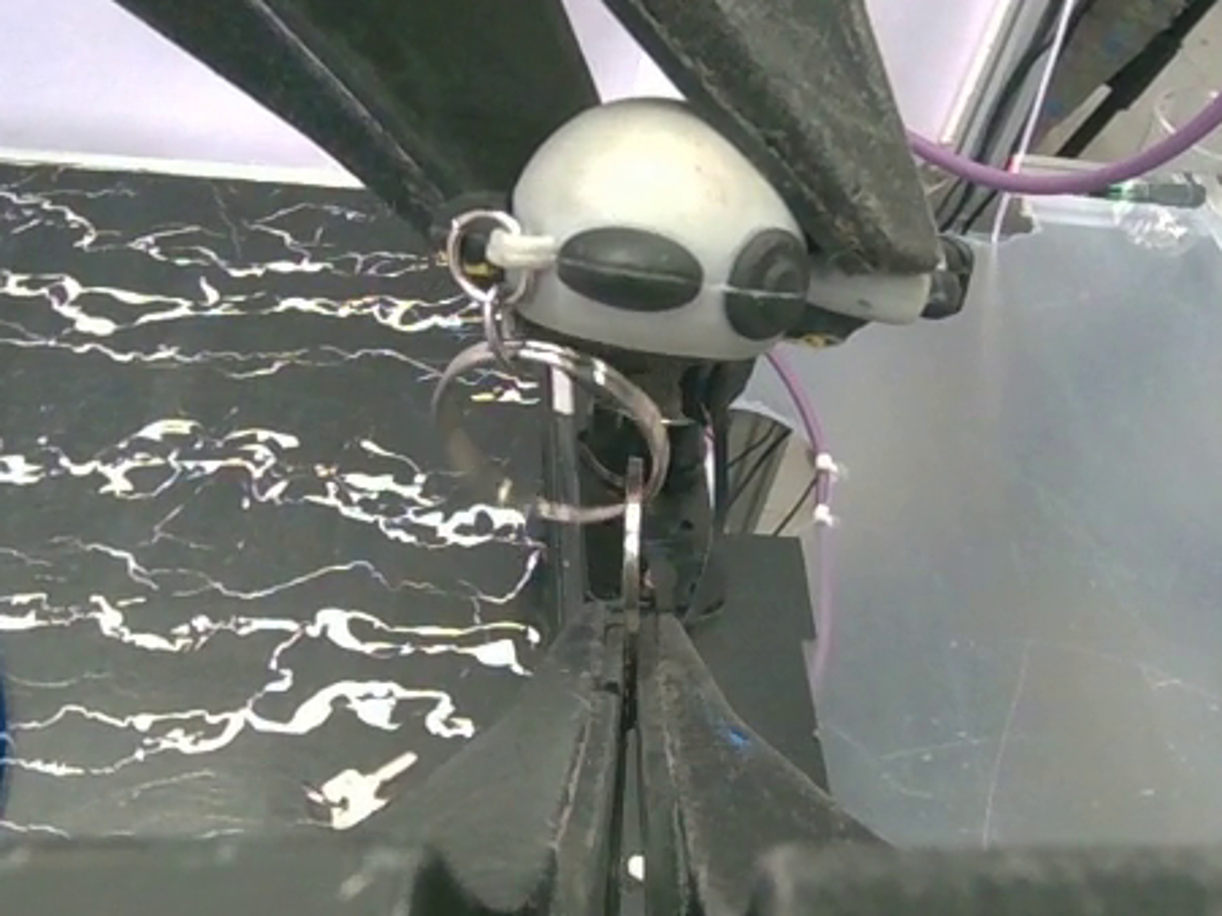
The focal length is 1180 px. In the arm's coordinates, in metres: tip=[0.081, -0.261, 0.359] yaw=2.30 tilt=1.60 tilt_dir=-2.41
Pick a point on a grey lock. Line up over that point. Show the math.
Grey lock: at (657, 269)
Going straight down, the gripper lands at: (626, 632)
Error right in the image ≈ -0.009 m, ignoring height (the point only appears right of the landing spot because of the viewpoint)
Error up in the image ≈ -0.013 m, ignoring height (the point only appears above the landing spot because of the viewpoint)
Image right, in the arm's axes = (cos(yaw), sin(yaw)) = (cos(2.30), sin(2.30)) = (-0.666, 0.746)
Image up, in the arm's axes = (-sin(yaw), cos(yaw)) = (-0.746, -0.666)
Move = error right × image right + error up × image up = -0.009 × (-0.666, 0.746) + (-0.013) × (-0.746, -0.666) = (0.016, 0.002) m
Target = tip + move = (0.081, -0.261) + (0.016, 0.002) = (0.097, -0.259) m
Length of the move = √(0.016² + 0.002²) = 0.016 m
Lined up already (within 0.02 m)? 0.016 < 0.02, so yes
